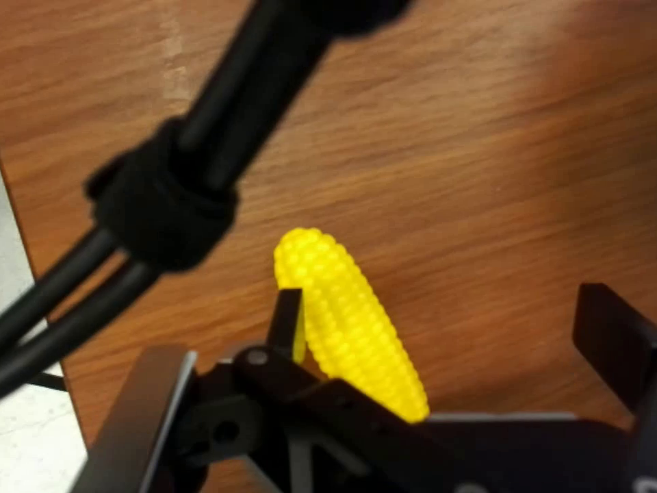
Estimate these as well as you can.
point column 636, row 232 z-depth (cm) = 19.6
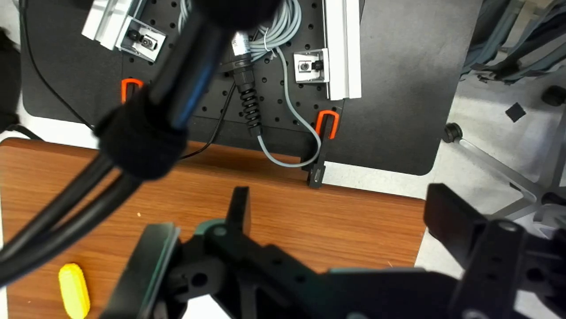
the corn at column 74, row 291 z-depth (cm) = 45.4
